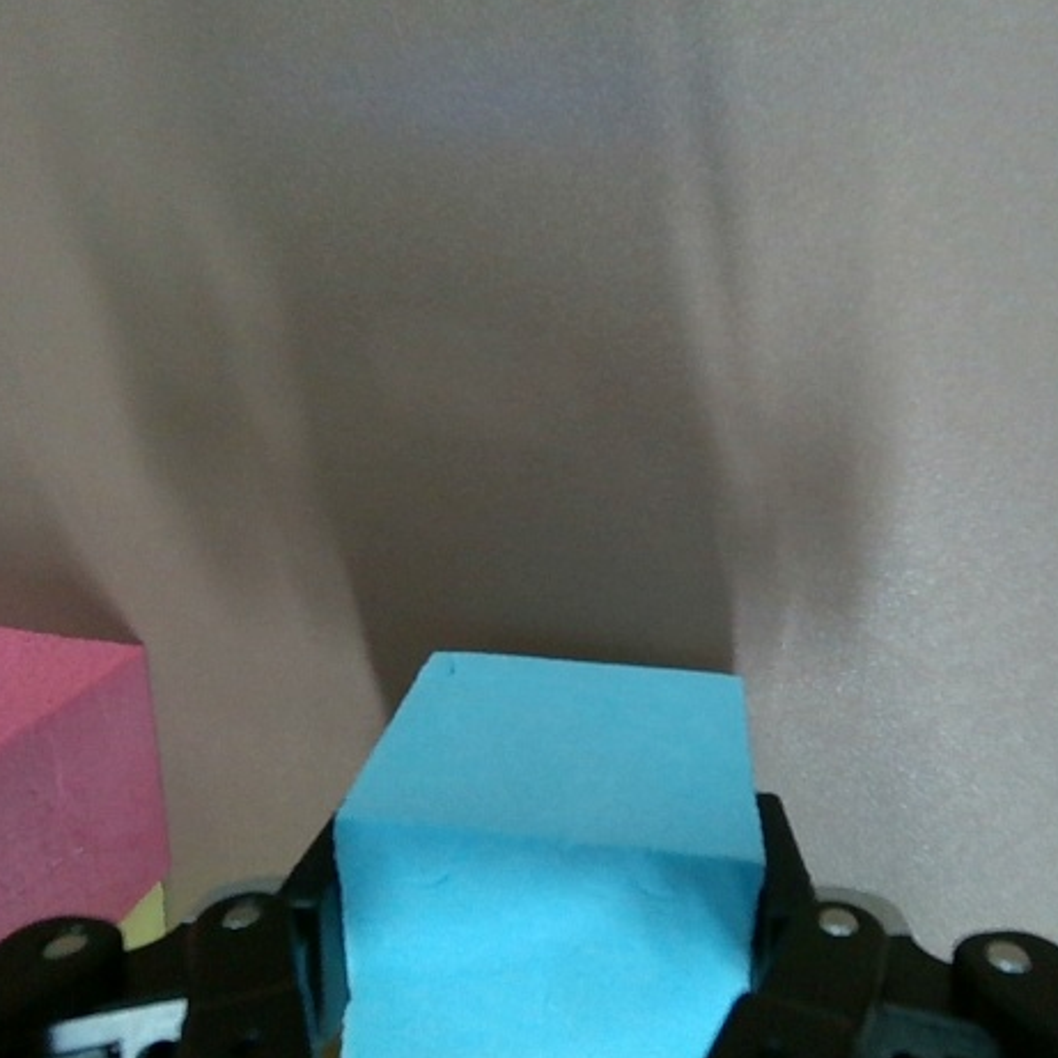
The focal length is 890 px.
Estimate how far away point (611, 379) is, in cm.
16.5
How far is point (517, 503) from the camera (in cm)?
17.4
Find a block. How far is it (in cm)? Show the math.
Position in the image: (554, 859)
Edge pixels: (338, 859), (763, 859)
Apparent span = 763 - 338 = 425 px
Real span: about 6.0 cm
Distance = focal length * real span / apparent span = 890 * 6.0 / 425 = 12.6 cm
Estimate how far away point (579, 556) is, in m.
0.176
